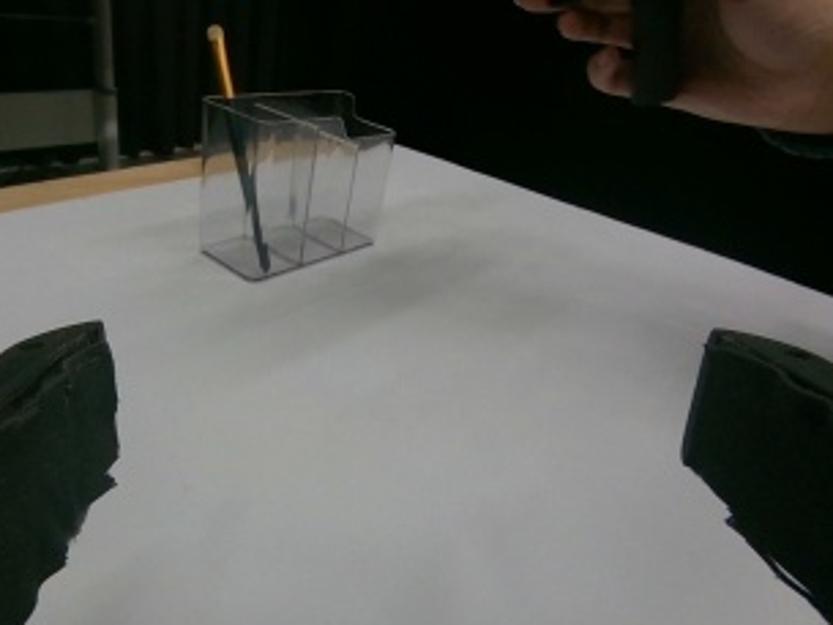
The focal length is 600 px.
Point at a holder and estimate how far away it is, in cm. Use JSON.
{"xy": [299, 156], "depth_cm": 36.0}
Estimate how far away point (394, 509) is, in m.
0.239
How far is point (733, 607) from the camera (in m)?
0.221
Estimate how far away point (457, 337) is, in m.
0.362
